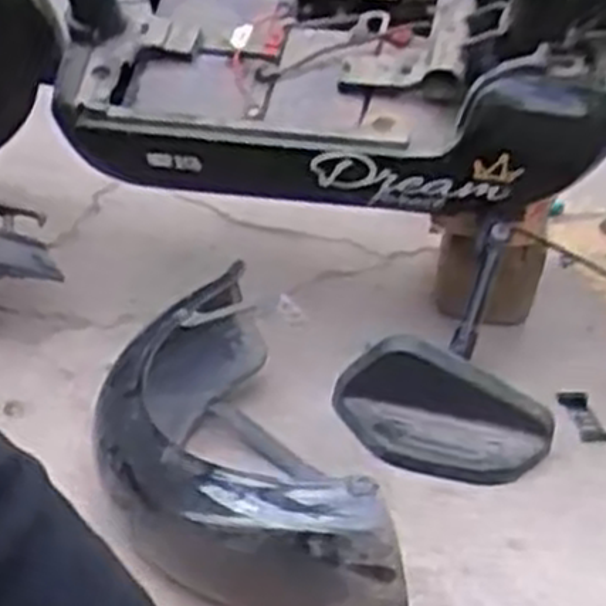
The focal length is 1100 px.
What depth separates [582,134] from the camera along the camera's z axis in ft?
3.410

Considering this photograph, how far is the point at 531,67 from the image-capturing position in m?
1.016

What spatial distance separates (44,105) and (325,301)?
0.382m

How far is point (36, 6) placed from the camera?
43.67 inches

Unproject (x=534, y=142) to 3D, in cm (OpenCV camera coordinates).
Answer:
(21.0, -14.5, 102.3)

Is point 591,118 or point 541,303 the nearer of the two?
point 591,118

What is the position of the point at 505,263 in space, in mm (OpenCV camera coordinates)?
(212, -41, 1166)

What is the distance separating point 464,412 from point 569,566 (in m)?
0.188

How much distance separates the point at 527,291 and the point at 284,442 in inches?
13.87

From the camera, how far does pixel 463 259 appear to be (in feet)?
3.967

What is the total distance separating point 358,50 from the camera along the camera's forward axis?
111.5 cm

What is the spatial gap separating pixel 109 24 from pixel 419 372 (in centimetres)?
44.9

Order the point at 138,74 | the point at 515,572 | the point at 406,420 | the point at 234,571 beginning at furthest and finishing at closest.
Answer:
the point at 138,74, the point at 406,420, the point at 515,572, the point at 234,571

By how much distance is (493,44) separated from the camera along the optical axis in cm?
106.1

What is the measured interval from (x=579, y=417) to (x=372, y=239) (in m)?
0.363

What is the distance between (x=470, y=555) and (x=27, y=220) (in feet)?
1.886

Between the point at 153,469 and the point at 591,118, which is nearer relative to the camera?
the point at 153,469

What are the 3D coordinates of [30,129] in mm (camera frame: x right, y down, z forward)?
(-312, -197, 1257)

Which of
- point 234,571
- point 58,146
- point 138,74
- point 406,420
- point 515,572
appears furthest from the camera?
point 58,146

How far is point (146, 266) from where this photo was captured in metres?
1.377

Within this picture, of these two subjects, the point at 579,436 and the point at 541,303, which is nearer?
the point at 579,436

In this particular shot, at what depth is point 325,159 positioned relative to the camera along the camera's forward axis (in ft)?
3.464

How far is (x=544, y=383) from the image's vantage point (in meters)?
1.115
